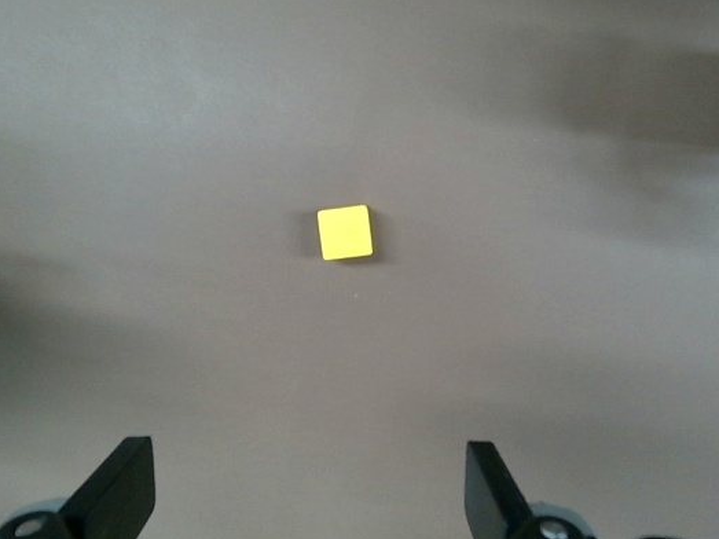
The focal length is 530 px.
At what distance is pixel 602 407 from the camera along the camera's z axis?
0.59 metres

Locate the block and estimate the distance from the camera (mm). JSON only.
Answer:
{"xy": [347, 233], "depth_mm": 532}

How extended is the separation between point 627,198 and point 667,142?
6.9 cm

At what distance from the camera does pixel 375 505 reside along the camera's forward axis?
0.61 meters

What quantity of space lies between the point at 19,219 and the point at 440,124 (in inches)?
18.80

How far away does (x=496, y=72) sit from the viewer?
0.55 m

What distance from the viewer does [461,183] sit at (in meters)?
0.56

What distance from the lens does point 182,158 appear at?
570mm

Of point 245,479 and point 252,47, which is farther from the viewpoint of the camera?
point 245,479

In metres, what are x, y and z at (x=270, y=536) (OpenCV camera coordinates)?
(-0.105, 0.314, 0.625)

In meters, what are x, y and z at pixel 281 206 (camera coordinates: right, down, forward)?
(-0.085, -0.068, 0.573)

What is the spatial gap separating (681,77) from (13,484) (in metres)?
0.88

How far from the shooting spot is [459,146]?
55.6 centimetres

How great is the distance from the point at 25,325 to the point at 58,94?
0.26 m

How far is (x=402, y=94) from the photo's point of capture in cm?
55.2

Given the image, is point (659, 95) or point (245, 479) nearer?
point (659, 95)

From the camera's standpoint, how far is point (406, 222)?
56.9cm
